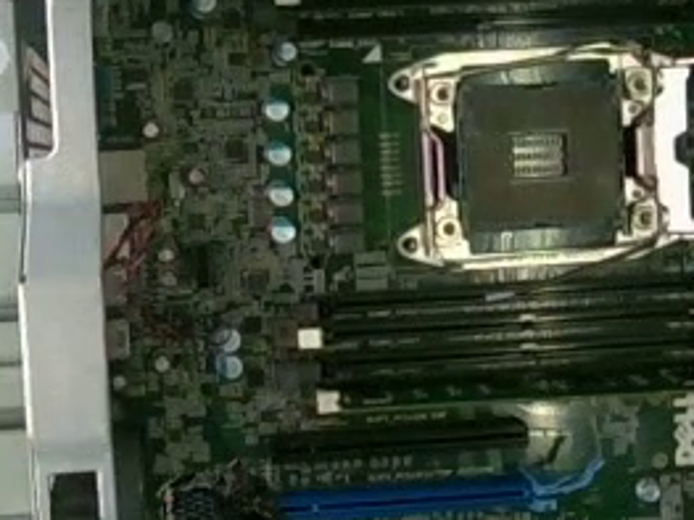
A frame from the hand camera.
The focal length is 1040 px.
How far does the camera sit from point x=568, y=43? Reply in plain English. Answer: It's about 37.4 centimeters away.
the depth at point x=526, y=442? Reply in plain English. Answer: Maybe 38.0 centimeters.
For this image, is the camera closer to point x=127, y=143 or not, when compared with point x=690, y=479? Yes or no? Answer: Yes
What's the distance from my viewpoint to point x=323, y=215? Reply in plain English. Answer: Maybe 36.3 centimeters.
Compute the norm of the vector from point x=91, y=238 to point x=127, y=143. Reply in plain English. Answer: My estimate is 13.2 centimeters.
